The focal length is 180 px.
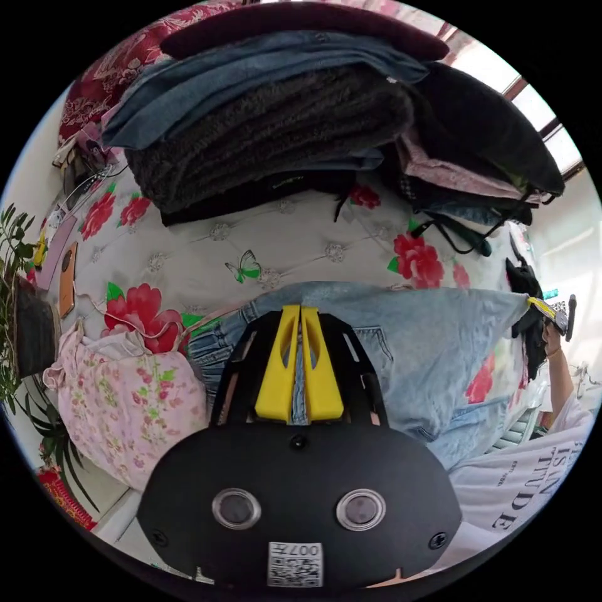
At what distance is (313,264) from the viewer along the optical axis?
1.096ft

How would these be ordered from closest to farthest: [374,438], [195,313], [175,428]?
[374,438] < [175,428] < [195,313]

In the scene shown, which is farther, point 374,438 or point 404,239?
point 404,239

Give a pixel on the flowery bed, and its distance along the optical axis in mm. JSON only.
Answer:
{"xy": [295, 239], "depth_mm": 335}

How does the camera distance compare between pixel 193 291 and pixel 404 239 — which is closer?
pixel 193 291

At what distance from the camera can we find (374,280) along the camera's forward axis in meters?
0.35

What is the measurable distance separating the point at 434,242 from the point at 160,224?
2.320ft

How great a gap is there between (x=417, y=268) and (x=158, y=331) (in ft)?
1.92

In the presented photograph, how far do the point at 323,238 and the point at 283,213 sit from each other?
0.10 m

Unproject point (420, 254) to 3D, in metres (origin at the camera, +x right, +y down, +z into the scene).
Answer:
(0.301, -0.139, 0.396)

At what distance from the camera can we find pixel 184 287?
0.28m

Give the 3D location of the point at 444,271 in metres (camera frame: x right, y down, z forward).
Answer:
(0.396, -0.103, 0.408)

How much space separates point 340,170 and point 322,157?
0.13m

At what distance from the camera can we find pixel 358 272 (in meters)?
0.35

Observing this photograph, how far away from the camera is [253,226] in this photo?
32.3 centimetres

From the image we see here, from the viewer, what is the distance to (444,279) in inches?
15.88

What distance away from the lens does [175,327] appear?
0.876 ft

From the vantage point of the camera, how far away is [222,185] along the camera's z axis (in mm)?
248

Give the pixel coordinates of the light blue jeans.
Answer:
[433,338]
